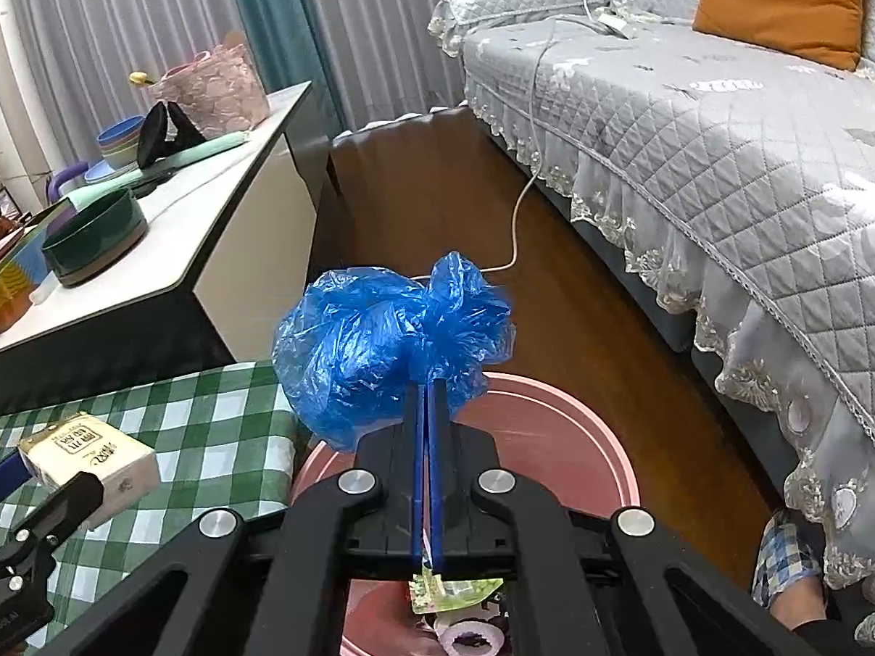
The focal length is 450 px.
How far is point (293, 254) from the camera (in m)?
0.705
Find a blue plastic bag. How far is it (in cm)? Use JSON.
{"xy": [365, 330], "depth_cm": 12.7}
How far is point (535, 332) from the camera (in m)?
0.762
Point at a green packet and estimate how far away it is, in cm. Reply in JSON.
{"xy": [433, 595], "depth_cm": 34.9}
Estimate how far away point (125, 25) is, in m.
1.567
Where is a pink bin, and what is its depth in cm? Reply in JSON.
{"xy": [551, 438], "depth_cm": 34.1}
